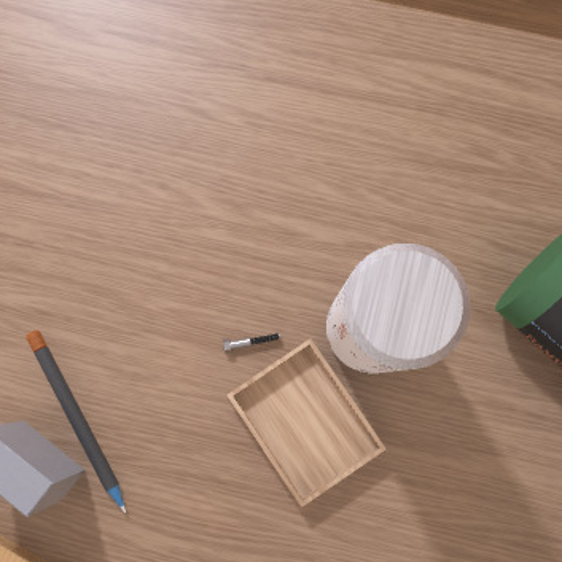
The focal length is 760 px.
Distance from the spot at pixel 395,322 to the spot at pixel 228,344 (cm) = 14.8
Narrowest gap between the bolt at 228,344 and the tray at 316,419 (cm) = 0.9
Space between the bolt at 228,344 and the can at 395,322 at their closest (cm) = 2.7
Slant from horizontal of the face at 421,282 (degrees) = 0
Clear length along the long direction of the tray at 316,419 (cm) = 7.0
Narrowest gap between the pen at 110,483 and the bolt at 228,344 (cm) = 8.9
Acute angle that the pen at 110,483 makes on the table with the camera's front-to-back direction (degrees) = 28
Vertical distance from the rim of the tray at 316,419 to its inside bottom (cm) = 1.1
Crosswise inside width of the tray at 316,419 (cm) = 5.3
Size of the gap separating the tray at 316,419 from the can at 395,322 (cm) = 0.7
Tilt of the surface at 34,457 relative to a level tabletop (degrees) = 89
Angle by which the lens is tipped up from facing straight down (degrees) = 8
